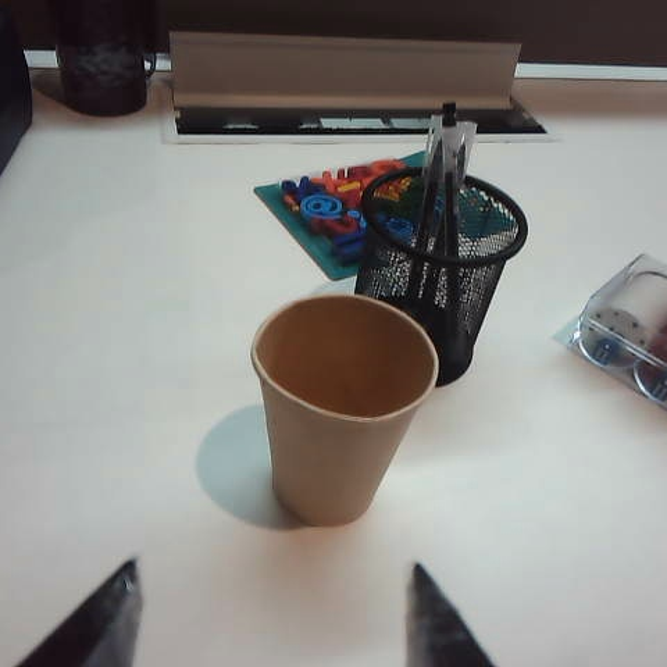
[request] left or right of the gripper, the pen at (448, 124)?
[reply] Right
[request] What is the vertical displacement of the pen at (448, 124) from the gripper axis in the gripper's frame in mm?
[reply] Up 15 mm
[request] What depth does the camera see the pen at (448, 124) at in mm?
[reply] 335 mm
